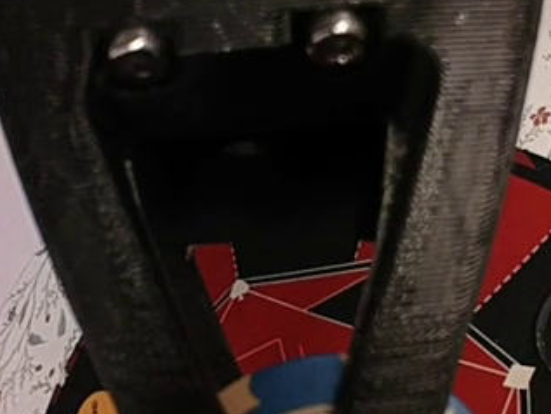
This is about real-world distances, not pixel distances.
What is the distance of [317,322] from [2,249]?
0.385 metres

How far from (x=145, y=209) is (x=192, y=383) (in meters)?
0.019

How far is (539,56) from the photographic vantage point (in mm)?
371

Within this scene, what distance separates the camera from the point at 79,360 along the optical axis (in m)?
0.464

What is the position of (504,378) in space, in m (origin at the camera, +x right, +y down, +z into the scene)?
(0.113, 0.088, 0.274)

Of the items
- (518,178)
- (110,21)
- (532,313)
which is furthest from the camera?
(518,178)

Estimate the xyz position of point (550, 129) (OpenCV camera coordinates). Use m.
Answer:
(0.169, -0.046, 0.336)

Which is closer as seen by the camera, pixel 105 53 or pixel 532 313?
pixel 105 53

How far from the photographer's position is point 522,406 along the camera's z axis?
262 millimetres

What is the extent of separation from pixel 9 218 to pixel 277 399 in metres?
0.585

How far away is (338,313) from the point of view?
13.95 inches

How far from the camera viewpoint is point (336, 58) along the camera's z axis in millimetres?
58

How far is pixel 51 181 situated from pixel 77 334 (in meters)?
0.468

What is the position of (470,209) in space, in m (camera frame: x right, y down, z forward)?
(0.019, 0.000, 0.057)

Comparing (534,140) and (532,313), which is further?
(534,140)

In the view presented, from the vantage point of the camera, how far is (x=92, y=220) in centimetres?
5.9

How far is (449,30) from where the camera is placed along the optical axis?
56mm

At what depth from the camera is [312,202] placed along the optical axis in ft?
0.302

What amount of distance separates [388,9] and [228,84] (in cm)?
1.8

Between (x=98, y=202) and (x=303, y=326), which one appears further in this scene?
(x=303, y=326)

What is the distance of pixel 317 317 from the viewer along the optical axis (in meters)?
0.362

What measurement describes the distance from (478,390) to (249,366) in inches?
5.84

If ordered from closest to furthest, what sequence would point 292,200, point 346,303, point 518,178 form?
point 292,200, point 518,178, point 346,303
